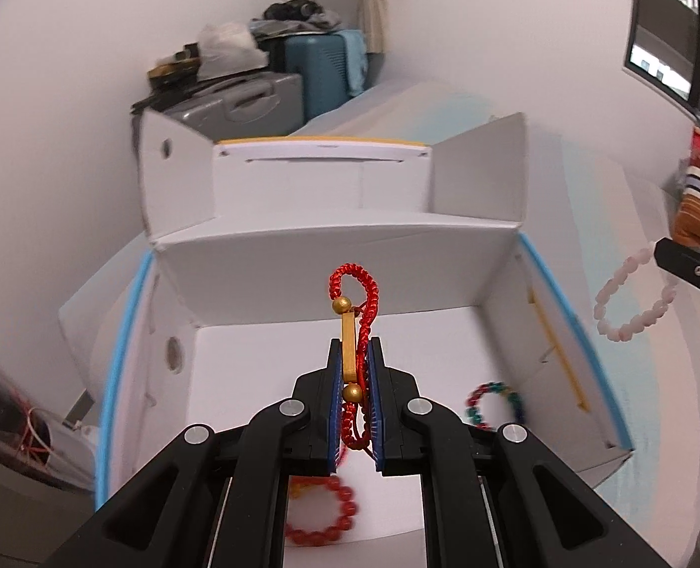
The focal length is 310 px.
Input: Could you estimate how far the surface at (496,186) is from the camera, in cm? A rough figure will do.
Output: 30 centimeters
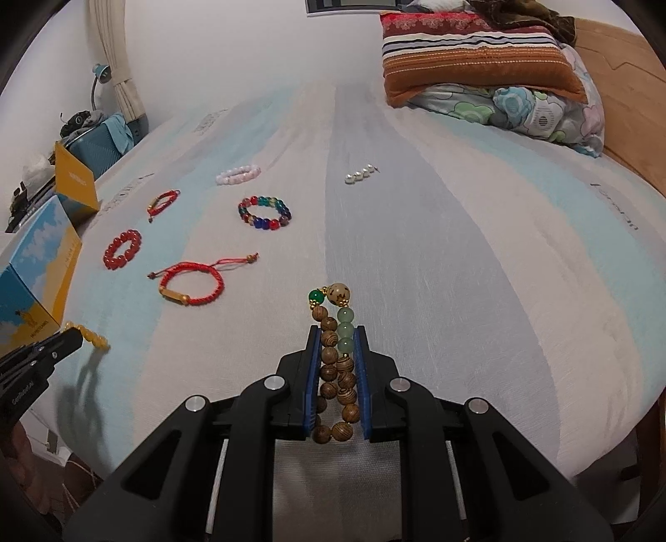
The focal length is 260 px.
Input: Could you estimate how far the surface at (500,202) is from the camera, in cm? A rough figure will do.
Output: 26 centimeters
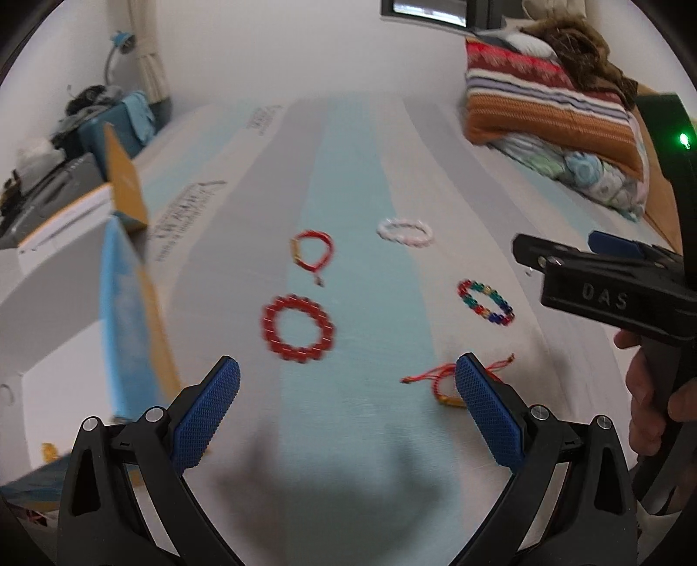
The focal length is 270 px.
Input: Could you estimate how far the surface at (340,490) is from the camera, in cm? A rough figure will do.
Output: 17 centimeters
